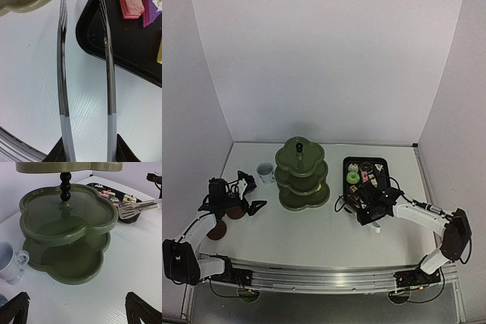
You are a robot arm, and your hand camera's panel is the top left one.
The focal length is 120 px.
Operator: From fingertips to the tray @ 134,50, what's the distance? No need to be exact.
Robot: 15 cm.
